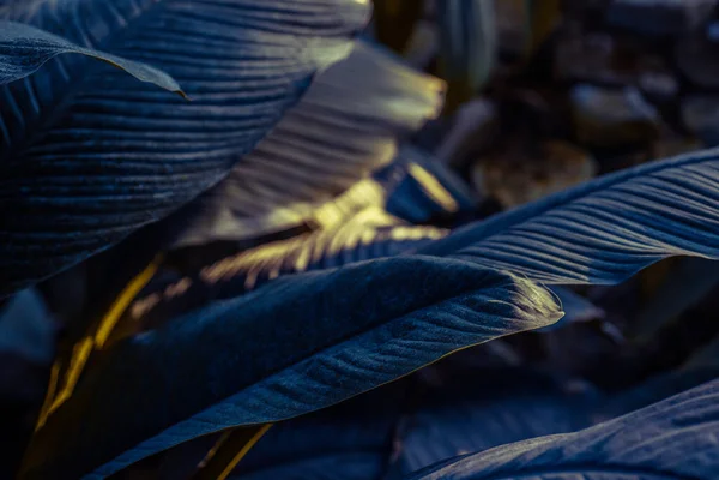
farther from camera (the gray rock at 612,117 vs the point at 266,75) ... gray rock at 612,117
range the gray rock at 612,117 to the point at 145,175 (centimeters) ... 63.0
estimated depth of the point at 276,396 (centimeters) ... 40.2
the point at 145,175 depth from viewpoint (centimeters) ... 47.1
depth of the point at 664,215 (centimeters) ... 43.3
